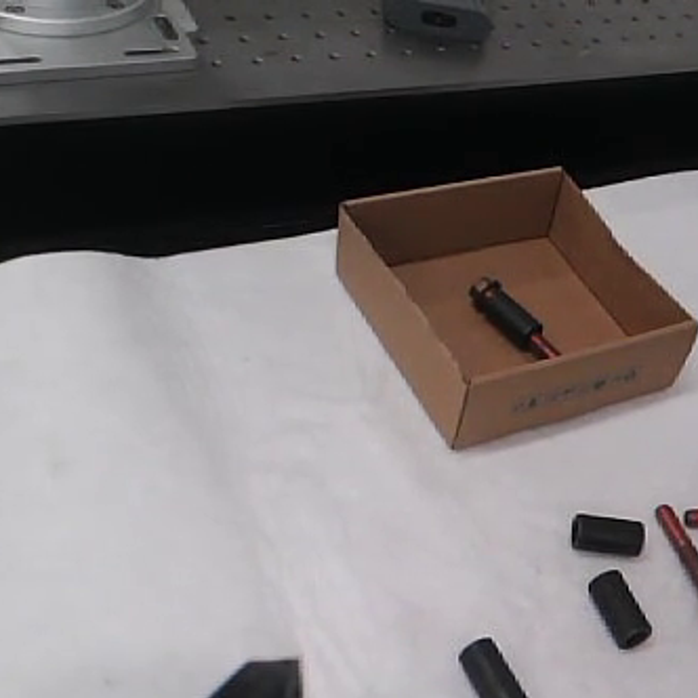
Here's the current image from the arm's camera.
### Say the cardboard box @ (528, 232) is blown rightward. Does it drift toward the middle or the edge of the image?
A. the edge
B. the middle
A

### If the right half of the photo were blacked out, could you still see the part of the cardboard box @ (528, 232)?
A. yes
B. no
B

